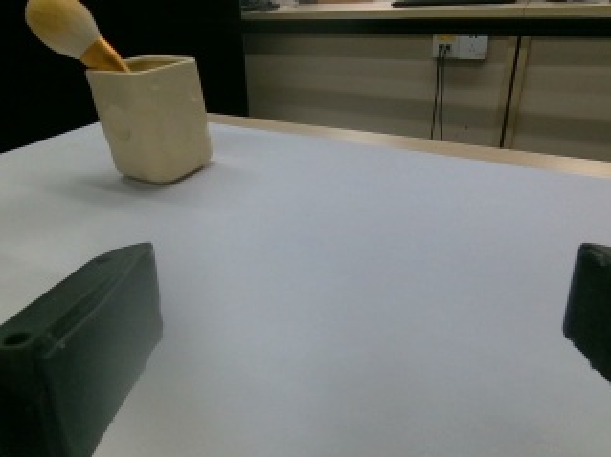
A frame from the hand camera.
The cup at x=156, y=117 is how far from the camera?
15.1 in

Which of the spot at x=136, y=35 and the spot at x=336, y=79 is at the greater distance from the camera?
the spot at x=336, y=79

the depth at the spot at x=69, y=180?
17.7 in

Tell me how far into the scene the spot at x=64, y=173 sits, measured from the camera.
18.5 in

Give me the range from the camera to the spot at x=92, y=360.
2.7 in

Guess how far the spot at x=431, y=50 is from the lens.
54.5 in

